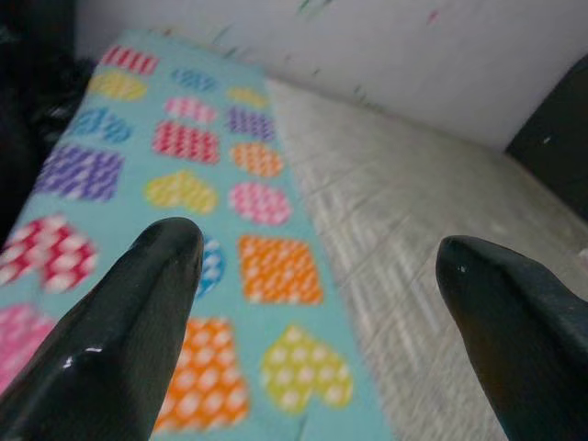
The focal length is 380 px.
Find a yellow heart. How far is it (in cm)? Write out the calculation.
Pixel: (300, 367)
Edges: (270, 346), (338, 407)
Span in the image = sqrt((338 - 270)^2 + (407 - 346)^2) = 91 px
Actual span: about 11.2 cm
Distance from the camera = focal length * actual span / span in the image = 380 * 11.2 / 91 = 46.8 cm
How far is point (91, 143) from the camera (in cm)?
66.4
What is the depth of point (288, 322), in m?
0.530
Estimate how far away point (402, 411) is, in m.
0.498
